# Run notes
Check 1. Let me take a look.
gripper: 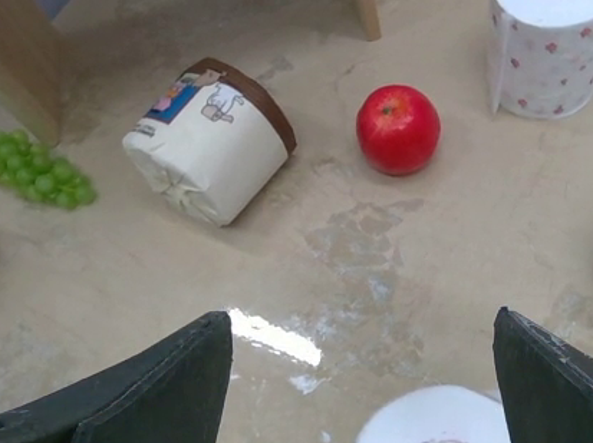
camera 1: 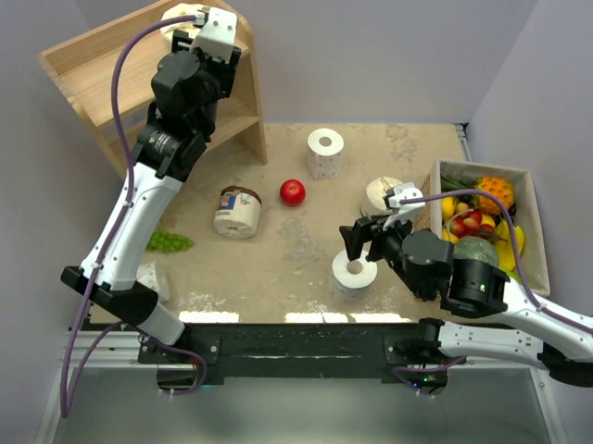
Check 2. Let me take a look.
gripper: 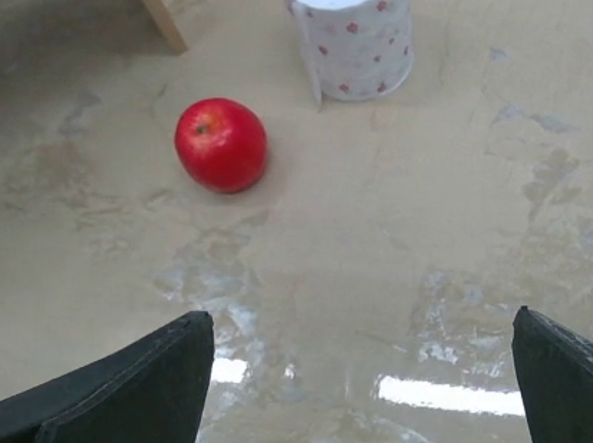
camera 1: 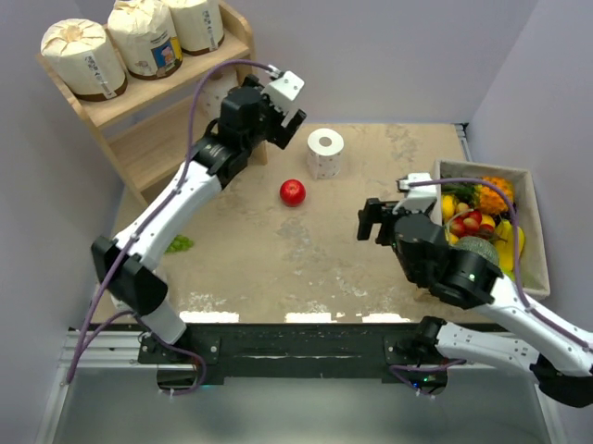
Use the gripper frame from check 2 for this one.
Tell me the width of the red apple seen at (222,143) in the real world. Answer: 73 mm.
